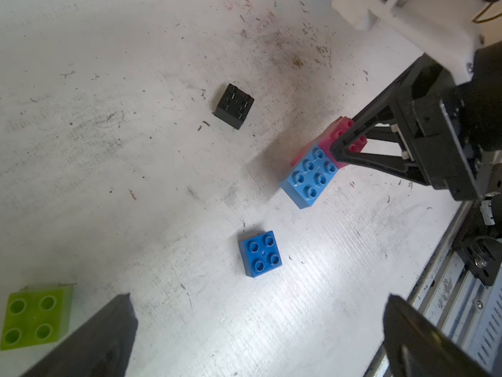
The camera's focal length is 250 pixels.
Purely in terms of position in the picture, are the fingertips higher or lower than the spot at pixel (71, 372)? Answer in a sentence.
The fingertips are higher in the picture.

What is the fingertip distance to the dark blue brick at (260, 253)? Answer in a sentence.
The dark blue brick at (260, 253) is located 14.1 centimetres from the end effector's fingertips.

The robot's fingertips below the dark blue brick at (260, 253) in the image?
Yes.

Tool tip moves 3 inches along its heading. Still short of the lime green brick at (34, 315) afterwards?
No.

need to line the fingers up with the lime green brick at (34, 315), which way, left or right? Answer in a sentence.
Relative to my fingers, the lime green brick at (34, 315) is on my left.

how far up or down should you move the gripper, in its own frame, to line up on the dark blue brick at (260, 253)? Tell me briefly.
You'd move 8.5 centimetres down.

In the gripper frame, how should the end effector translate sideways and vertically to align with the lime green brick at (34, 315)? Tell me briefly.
Move 14.9 centimetres left and 7.1 centimetres down.

